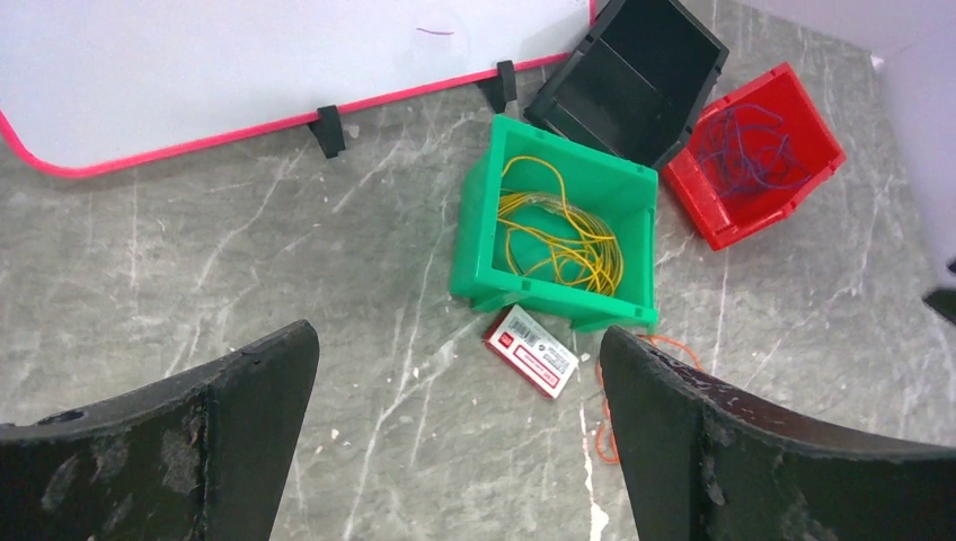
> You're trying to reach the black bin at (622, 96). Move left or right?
Hmm, right.
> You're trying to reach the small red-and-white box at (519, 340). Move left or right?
Hmm, right.
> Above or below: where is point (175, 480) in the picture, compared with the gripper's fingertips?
Point (175, 480) appears below the gripper's fingertips in the picture.
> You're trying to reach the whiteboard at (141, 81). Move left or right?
Hmm, left.
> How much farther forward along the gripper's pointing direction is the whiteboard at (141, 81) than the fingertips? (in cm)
18.1 cm more.
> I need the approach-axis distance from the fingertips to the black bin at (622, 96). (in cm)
Around 37.7 cm to go.
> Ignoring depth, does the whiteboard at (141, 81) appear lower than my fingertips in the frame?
No.
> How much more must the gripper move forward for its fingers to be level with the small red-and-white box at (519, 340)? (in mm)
112 mm from the fingertips.
